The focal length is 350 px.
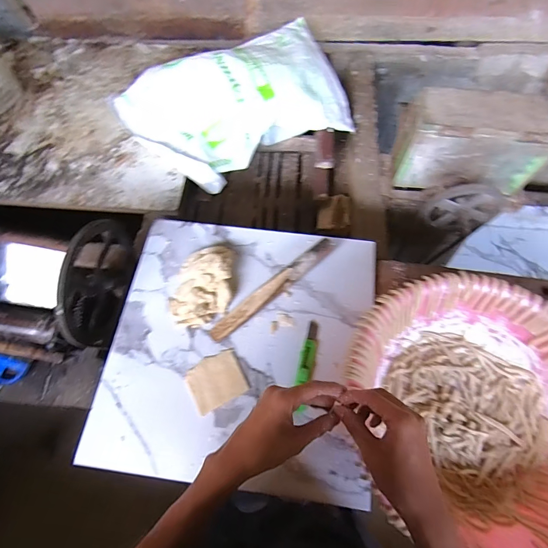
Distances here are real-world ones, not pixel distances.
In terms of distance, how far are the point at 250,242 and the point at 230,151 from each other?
461 millimetres

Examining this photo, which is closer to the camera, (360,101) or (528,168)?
(528,168)

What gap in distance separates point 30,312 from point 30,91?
1053mm

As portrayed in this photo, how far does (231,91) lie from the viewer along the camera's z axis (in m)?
1.032

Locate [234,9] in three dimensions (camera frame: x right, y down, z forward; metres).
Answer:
(-0.154, -1.018, 1.347)

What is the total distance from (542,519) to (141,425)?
0.645 metres

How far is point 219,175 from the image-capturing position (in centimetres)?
105.6

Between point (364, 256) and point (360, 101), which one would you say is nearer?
point (364, 256)

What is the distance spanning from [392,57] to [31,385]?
5.620ft

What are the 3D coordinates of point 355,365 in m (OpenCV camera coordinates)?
(0.128, 0.143, 0.551)

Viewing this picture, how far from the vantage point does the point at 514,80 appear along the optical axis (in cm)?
151.5

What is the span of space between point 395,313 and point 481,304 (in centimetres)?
16.4

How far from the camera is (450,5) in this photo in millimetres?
1341

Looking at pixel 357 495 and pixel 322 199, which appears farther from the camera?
pixel 322 199

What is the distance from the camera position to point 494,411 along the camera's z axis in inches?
24.18

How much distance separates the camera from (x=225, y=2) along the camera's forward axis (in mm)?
1328

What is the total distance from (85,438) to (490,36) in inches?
75.88

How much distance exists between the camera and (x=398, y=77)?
149.7cm

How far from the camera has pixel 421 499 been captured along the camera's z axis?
0.334 metres

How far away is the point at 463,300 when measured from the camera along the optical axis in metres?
0.619

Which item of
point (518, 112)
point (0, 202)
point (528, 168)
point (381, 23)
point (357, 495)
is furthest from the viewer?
point (381, 23)

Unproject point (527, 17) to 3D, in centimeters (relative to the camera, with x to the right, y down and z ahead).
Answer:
(99.7, -101.1, 137.8)

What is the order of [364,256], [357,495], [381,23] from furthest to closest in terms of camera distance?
1. [381,23]
2. [364,256]
3. [357,495]
